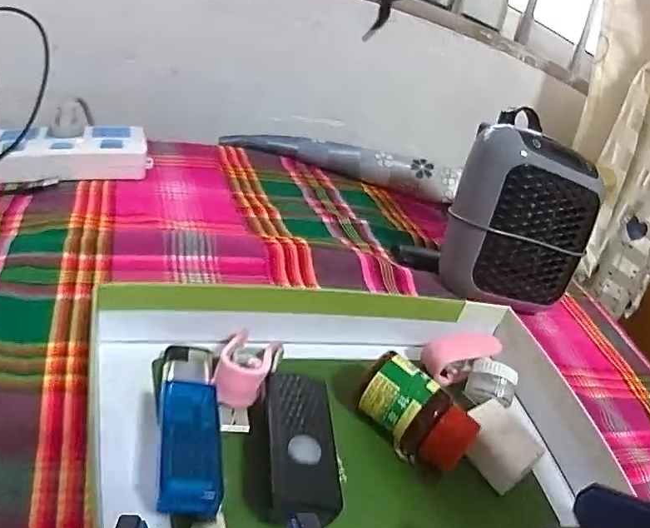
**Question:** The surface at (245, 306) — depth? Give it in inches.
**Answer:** 9.5 inches.

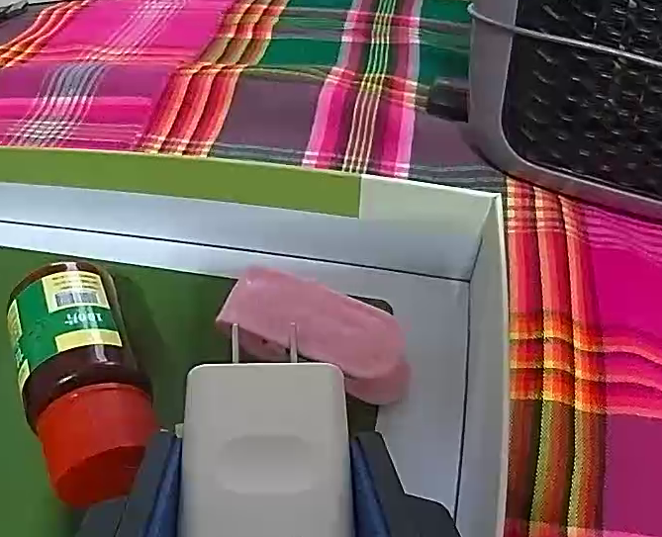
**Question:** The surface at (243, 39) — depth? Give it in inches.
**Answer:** 11.6 inches.

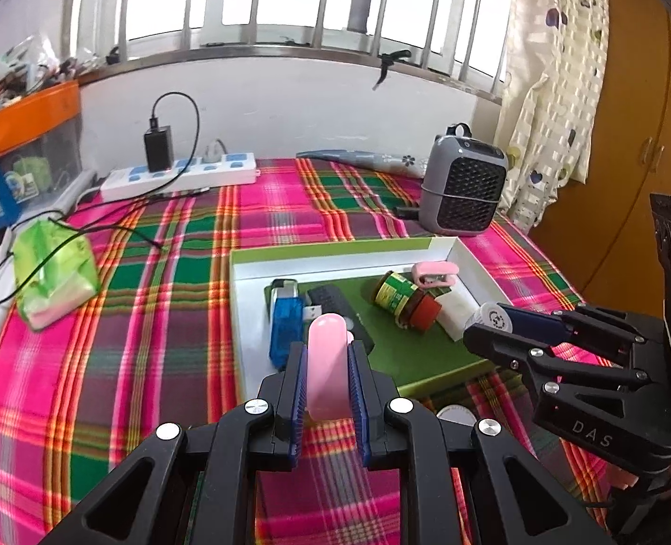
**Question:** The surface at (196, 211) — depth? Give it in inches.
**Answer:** 13.1 inches.

